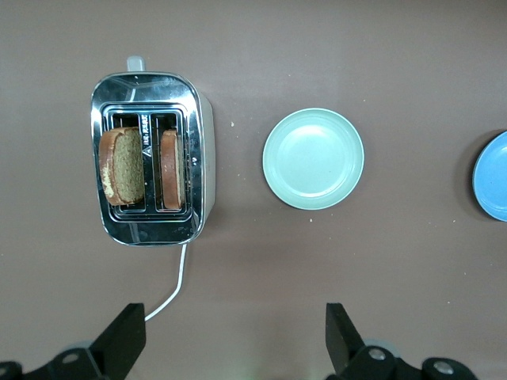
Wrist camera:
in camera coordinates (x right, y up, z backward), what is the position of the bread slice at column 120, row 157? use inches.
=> [-7.0, 1.8, -15.8]
